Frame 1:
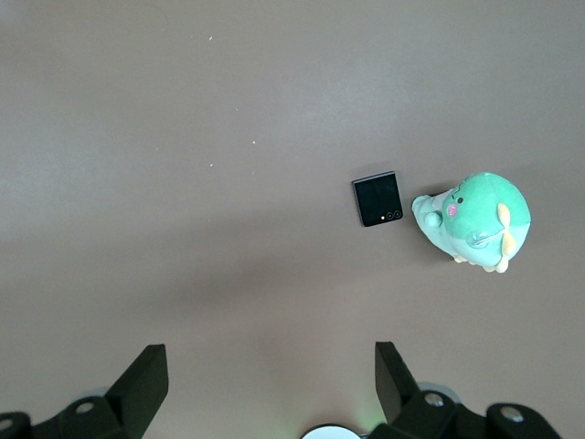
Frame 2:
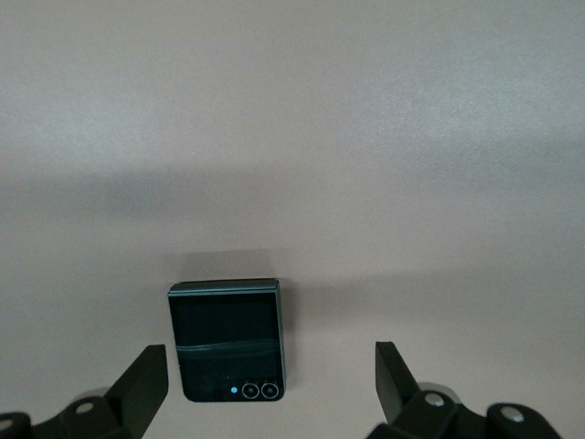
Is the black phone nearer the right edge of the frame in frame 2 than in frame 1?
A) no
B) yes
A

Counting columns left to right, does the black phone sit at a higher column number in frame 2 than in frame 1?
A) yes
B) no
B

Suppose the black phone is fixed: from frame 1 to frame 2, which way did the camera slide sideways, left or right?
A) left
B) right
B

